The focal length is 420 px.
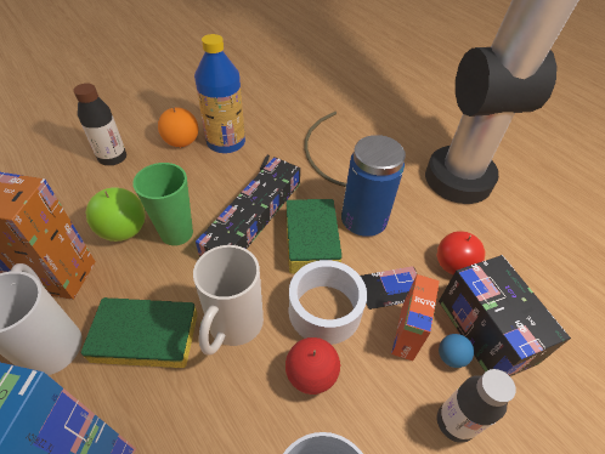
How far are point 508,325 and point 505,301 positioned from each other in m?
0.032

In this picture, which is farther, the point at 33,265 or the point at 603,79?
the point at 603,79

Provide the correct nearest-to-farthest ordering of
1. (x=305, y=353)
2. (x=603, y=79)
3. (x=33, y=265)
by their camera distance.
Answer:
1. (x=305, y=353)
2. (x=33, y=265)
3. (x=603, y=79)

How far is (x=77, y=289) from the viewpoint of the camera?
55.2cm

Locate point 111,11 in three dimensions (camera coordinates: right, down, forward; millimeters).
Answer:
(-464, -522, 1061)

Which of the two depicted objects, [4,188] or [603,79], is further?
[603,79]

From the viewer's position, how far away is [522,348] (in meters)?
0.443

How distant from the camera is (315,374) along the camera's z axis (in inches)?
17.38

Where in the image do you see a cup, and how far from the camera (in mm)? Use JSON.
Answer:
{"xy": [168, 208], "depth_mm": 540}

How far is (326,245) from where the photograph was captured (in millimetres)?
573

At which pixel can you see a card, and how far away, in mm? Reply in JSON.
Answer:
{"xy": [388, 287], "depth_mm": 576}

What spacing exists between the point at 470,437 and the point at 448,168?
1.328 ft

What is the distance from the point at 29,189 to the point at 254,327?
285 mm

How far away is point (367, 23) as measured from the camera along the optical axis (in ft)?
3.524

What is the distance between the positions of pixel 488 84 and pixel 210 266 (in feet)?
1.331

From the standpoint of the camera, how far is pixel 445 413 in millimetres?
441

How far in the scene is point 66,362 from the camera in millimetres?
487

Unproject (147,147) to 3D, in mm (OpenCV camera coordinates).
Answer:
(-268, -137, 745)

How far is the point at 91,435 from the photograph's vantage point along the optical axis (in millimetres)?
342
